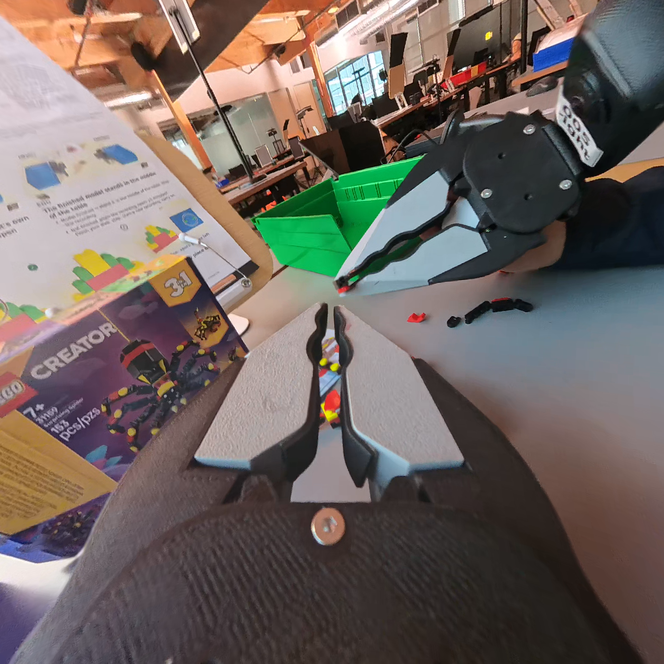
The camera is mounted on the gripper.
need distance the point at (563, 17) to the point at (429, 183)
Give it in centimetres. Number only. 488.8
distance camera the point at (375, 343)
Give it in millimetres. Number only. 102
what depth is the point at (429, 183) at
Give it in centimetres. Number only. 18.6
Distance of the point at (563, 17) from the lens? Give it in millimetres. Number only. 2956
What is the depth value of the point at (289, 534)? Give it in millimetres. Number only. 49
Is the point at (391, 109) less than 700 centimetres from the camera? yes
